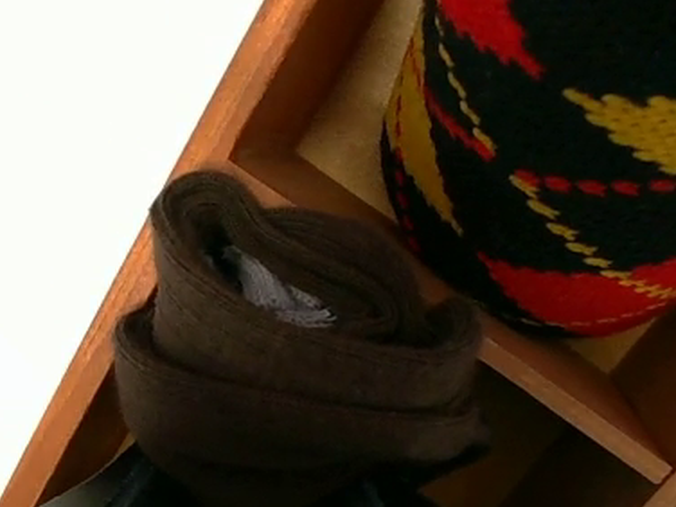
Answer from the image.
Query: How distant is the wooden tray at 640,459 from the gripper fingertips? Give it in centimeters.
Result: 7.4 centimeters
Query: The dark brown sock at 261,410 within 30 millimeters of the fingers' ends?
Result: no
